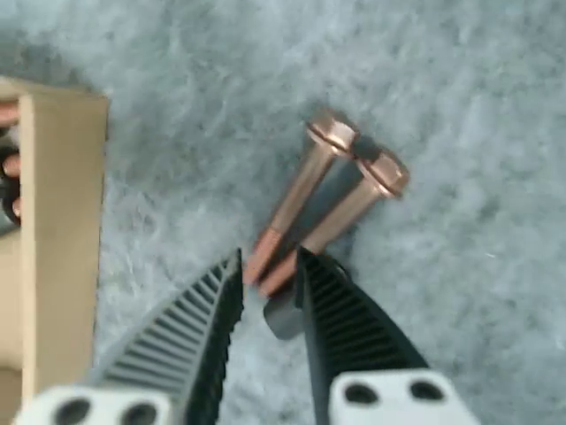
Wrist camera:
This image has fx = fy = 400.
[INFO] pixel 279,341 depth beyond pixel 427,122 (mm): 36
[INFO] depth reading for pixel 5,345 (mm): 226
[INFO] pixel 169,331 camera distance (mm): 94
[INFO] point-to-point distance pixel 46,373–pixel 279,341 (mm): 94
